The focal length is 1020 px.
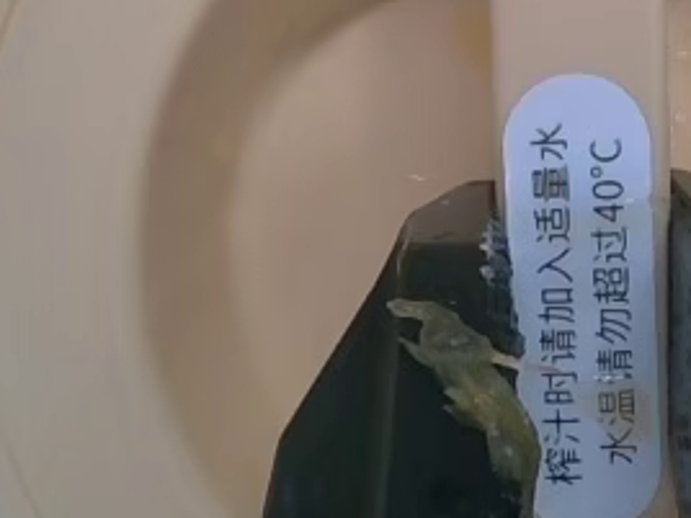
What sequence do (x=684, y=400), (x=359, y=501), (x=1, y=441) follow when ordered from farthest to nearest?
(x=1, y=441)
(x=684, y=400)
(x=359, y=501)

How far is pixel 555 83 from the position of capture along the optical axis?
0.296ft

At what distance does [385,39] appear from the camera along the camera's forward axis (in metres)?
0.11

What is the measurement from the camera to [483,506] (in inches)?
2.44

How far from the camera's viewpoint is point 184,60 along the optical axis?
0.343 ft

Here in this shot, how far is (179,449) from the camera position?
0.11m

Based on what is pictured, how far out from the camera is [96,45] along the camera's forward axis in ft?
0.34

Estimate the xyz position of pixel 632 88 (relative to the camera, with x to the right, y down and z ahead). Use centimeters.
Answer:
(2.6, -1.5, 8.9)

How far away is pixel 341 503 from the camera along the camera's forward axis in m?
0.06

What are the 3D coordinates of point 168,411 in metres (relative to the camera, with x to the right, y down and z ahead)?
(-0.017, 0.015, 0.106)

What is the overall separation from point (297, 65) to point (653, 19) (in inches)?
1.69

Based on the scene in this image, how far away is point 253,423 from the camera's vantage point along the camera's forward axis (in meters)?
0.11

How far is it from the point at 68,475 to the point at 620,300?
56mm

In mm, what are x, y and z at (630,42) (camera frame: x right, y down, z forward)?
(26, -20, 89)

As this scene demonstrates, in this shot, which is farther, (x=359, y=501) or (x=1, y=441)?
(x=1, y=441)

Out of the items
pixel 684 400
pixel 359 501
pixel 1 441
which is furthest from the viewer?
pixel 1 441

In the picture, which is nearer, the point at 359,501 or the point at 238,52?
the point at 359,501

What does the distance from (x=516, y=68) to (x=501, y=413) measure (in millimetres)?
37

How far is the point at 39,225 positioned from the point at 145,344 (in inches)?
0.63

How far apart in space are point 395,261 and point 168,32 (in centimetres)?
3.8

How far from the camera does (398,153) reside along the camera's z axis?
0.379ft
